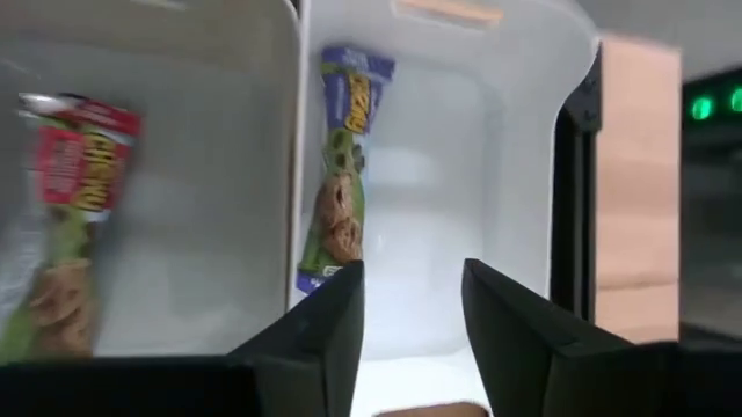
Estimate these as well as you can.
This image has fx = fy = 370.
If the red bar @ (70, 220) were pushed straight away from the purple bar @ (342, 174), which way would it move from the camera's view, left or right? Left
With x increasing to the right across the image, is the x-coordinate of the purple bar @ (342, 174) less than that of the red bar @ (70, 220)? No
